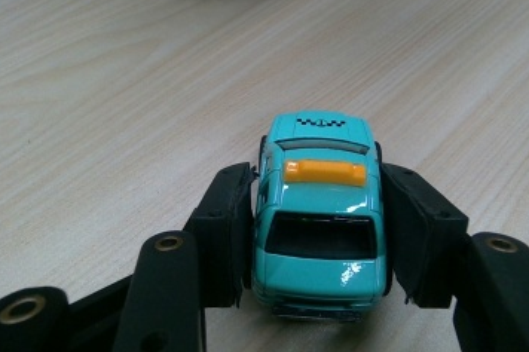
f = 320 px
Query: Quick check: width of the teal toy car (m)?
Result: 0.030
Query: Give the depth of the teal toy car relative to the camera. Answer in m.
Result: 0.073
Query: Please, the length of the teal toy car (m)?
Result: 0.057
